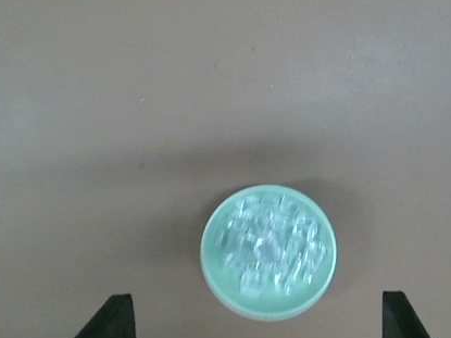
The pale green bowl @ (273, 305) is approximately 14 centimetres in width.
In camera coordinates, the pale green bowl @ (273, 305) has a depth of 44 centimetres.
